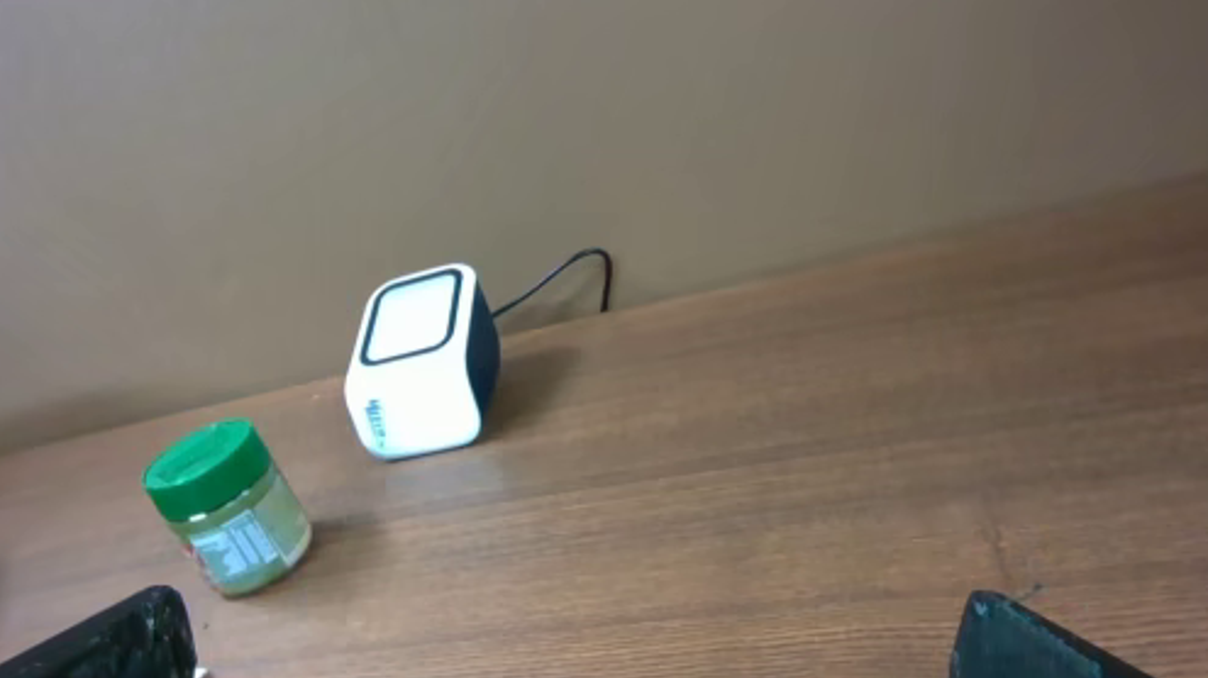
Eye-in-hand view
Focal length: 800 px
(1) In a mirror-image copy of this picture, where would the white barcode scanner be relative to the green-lidded jar: right or left?
Solution: left
(2) Facing the lens head-on, would the green-lidded jar be off to your left or right?
Solution: right
